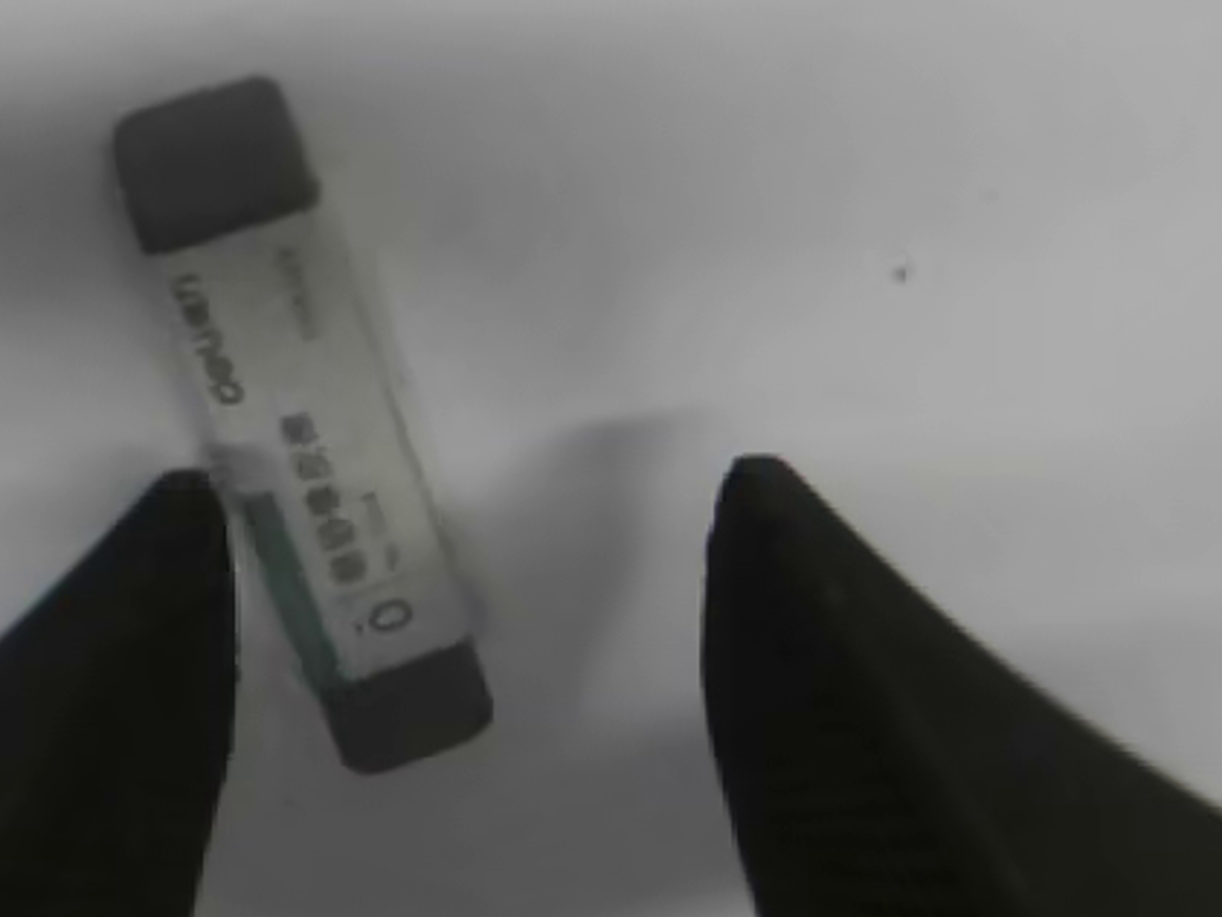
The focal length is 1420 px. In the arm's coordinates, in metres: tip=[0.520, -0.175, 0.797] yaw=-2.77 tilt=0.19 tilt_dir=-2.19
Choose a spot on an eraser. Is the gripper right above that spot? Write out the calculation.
Eraser: at (306, 419)
Where the gripper would land: (472, 564)
Offset right in the picture ≈ -0.014 m
Offset up in the picture ≈ 0.014 m
Picture right, in the arm's axes = (cos(yaw), sin(yaw)) = (cos(-2.77), sin(-2.77)) = (-0.932, -0.363)
Picture up, in the arm's axes = (-sin(yaw), cos(yaw)) = (0.363, -0.932)
Move = offset right · picture right + offset up · picture up = -0.014 · (-0.932, -0.363) + 0.014 · (0.363, -0.932) = (0.018, -0.008) m
New position = tip + move = (0.520, -0.175) + (0.018, -0.008) = (0.538, -0.183) m
Length of the move = √(0.018² + (-0.008)²) = 0.01970 m
Lined up (within 0.02 m)? 0.01970 < 0.02, so yes
